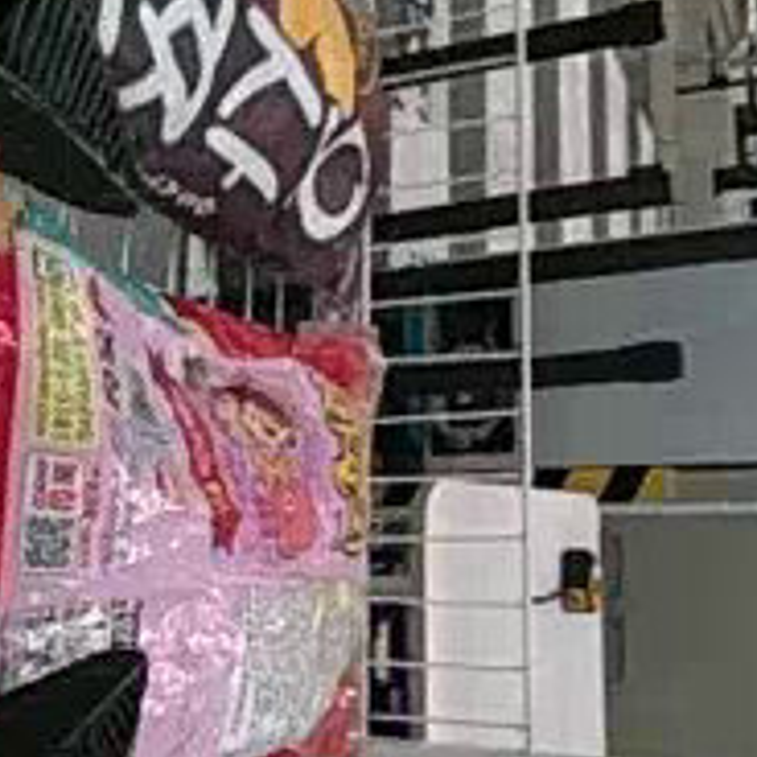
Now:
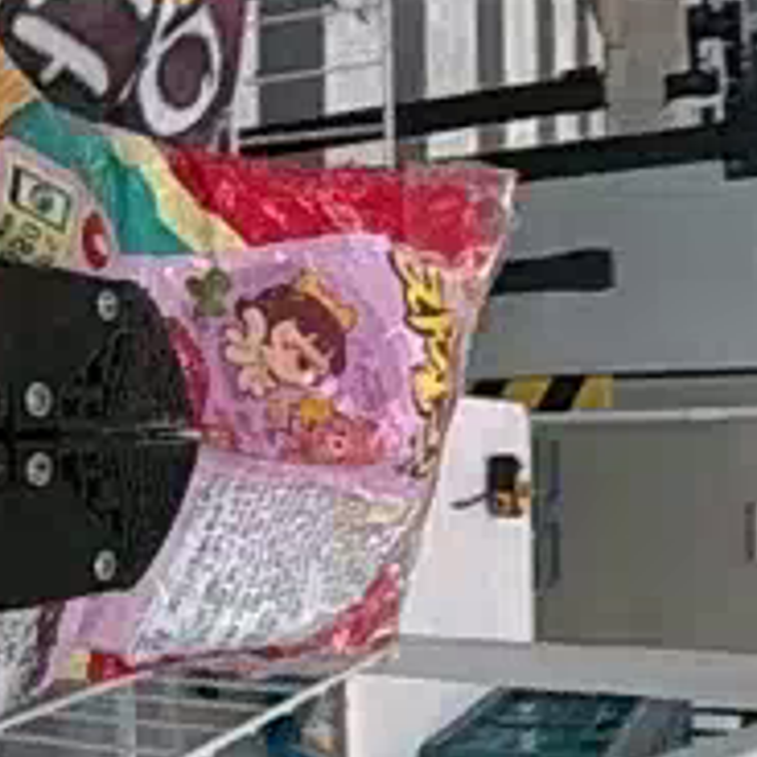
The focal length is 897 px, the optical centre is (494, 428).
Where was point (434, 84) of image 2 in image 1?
[493, 183]
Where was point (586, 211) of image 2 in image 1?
[654, 305]
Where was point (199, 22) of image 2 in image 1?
[355, 133]
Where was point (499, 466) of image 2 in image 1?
[573, 562]
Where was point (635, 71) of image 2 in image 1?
[688, 168]
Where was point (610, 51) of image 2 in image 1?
[662, 148]
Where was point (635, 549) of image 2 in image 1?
[701, 646]
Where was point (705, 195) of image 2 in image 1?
out of view
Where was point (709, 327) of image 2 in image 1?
out of view
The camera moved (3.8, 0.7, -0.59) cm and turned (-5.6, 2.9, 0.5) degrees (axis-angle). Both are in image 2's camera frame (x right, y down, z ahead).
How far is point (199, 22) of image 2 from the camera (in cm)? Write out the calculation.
Same point in image 1: (355, 133)
Lens distortion: small
With the camera's turn undone = (355, 133) rotated by (5.6, -2.9, -0.5) degrees = (299, 30)
Disparity in x = 299 − 199 = 100 px
Pixels from centre = 299 − 494 = -195 px
Depth = (focal length × move right − pixels from centre × move ahead) ÷ disparity = (897 × 3.8 − (-195) × (-0.59)) ÷ 100 = (3408.6 − 115.05) ÷ 100 = 3293.55 ÷ 100 = 32.9 cm
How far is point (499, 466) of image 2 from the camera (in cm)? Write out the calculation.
Same point in image 1: (573, 562)
Lens distortion: small
With the camera's turn undone = (573, 562) rotated by (5.6, -2.9, -0.5) degrees = (528, 473)
Disparity in x = 528 − 499 = 29 px
Pixels from centre = 528 − 494 = 34 px
Depth = (focal length × move right − pixels from centre × move ahead) ÷ disparity = (897 × 3.8 − 34 × (-0.59)) ÷ 29 = (3408.6 − (-20.06)) ÷ 29 = 3428.66 ÷ 29 = 118.2 cm
